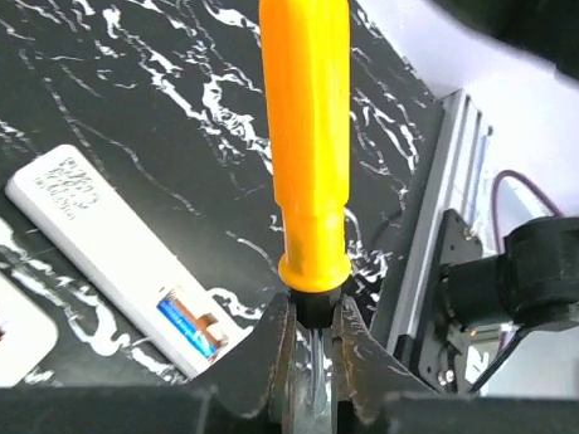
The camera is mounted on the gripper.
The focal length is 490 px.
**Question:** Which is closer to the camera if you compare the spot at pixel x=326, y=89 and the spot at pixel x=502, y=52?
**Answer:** spot at pixel x=326, y=89

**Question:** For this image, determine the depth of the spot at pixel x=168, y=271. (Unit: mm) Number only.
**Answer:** 272

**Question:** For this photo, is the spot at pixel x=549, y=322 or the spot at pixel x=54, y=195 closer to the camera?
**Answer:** spot at pixel x=54, y=195

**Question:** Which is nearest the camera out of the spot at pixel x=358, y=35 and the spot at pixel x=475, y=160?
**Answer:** spot at pixel x=358, y=35

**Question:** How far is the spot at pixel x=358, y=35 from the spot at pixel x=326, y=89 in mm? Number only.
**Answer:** 449

